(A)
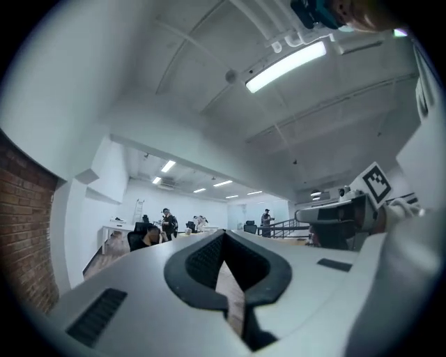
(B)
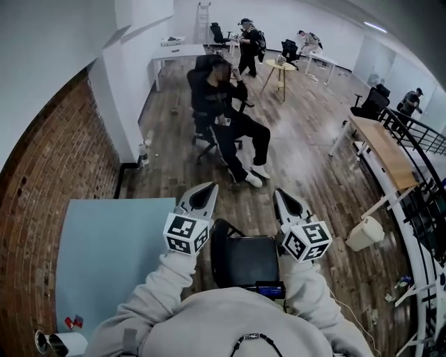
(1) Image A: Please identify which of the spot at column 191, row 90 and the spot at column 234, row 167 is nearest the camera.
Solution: The spot at column 191, row 90 is nearer.
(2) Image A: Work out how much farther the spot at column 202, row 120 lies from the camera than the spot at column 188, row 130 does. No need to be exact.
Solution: I'd say 0.3 m.
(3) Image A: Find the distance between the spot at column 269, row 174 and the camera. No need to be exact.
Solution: Approximately 3.8 m.
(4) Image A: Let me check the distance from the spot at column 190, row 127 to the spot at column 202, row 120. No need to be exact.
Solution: roughly 0.4 m
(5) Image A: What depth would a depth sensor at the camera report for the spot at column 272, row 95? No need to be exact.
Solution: 1.7 m, roughly.
